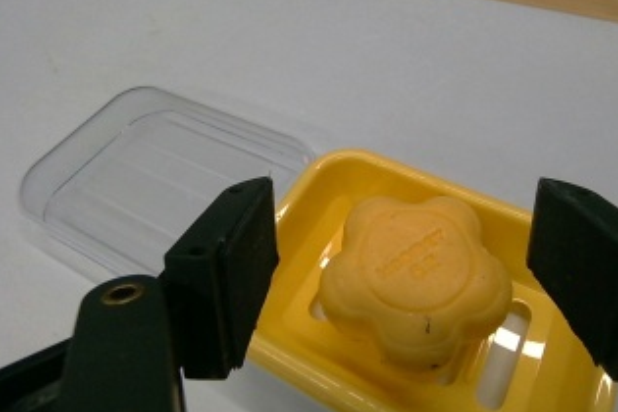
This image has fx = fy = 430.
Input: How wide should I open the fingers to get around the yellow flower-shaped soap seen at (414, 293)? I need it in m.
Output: 0.056 meters.
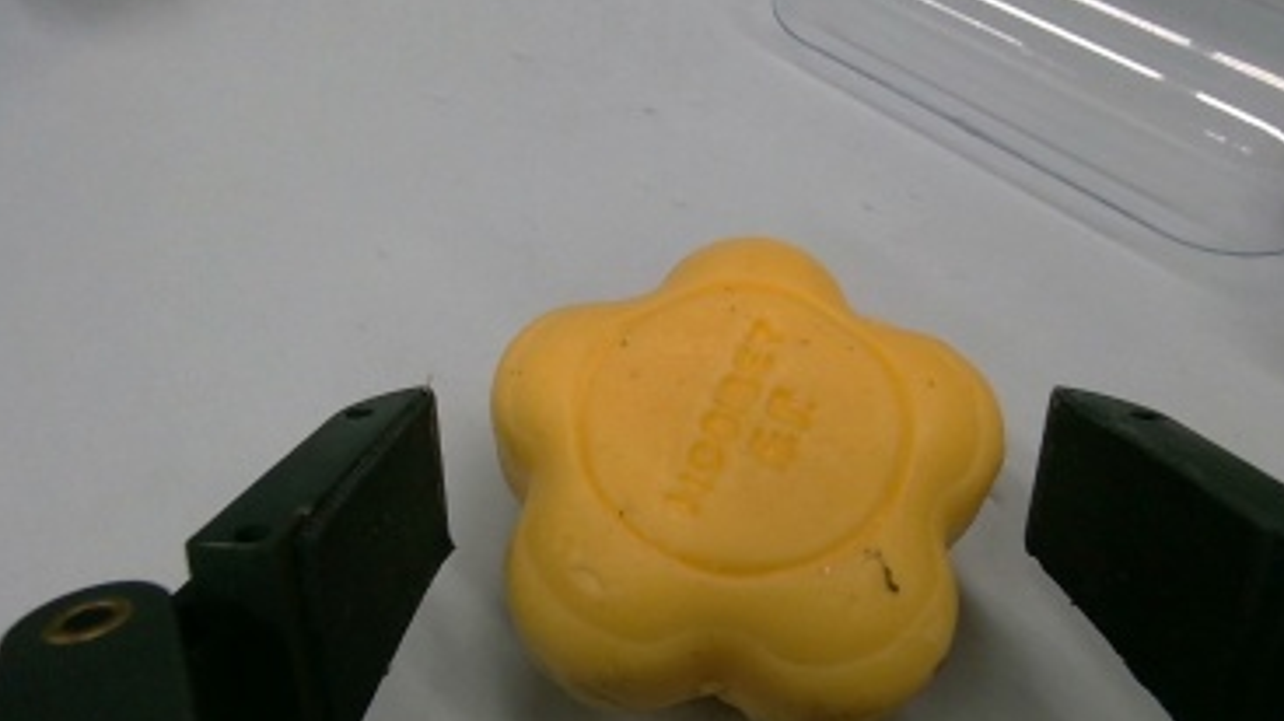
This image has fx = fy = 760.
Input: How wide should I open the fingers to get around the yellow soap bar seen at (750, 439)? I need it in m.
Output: 0.057 meters.
